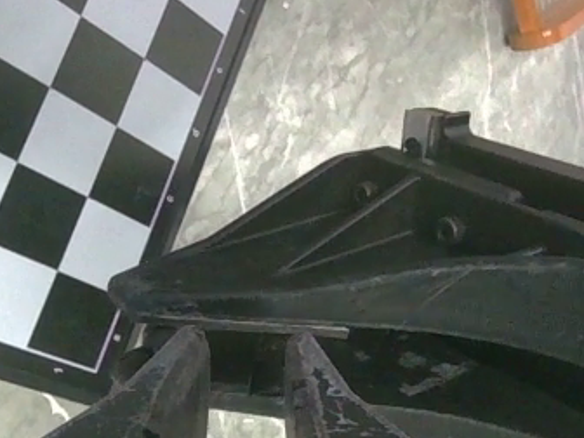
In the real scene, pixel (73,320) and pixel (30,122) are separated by 79 mm, point to point.
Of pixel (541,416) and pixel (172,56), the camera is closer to pixel (541,416).
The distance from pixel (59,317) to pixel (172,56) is 120 mm.
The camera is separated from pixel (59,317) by 293 mm.
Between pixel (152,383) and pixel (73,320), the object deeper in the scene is pixel (73,320).
